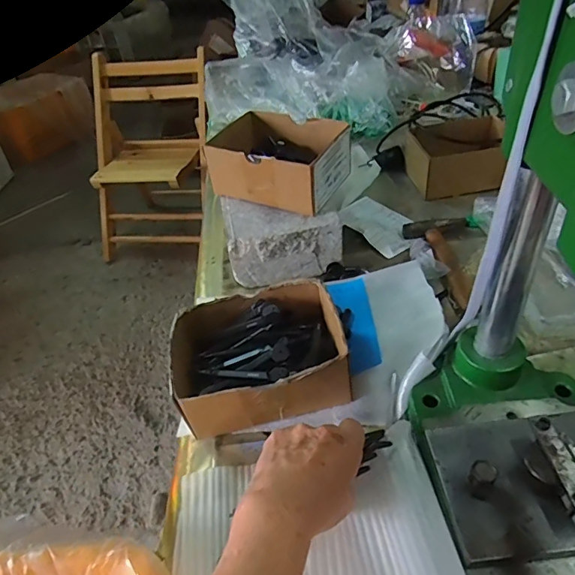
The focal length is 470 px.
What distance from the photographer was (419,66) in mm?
1028

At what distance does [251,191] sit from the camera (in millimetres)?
599

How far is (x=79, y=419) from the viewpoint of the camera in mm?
1117

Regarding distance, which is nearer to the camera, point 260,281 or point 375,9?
point 260,281

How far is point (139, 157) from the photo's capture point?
1.492m

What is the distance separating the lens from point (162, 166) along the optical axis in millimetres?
1419

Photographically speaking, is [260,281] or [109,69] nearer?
[260,281]

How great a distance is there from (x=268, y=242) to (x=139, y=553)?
34.2cm

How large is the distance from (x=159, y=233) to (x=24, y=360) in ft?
1.906

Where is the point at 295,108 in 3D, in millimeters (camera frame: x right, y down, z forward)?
(16, -354, 923)

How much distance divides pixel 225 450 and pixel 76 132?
229.0 cm

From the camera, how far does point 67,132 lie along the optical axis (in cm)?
229.0

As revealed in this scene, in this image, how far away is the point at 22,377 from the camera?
1213 mm

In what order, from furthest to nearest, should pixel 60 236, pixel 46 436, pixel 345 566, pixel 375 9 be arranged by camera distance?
pixel 375 9 → pixel 60 236 → pixel 46 436 → pixel 345 566

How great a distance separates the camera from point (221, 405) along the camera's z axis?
41.1 cm

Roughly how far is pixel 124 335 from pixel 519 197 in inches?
46.17

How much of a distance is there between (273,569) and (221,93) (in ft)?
3.119

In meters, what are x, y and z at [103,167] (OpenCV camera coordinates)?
(-0.594, -0.389, 1.504)

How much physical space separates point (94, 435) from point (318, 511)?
93.8cm

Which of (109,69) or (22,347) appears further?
(109,69)

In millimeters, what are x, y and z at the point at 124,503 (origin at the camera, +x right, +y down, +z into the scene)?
(-335, 442, 956)

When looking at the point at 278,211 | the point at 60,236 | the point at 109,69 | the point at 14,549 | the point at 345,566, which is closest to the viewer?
the point at 345,566

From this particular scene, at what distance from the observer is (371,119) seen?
86.9 centimetres
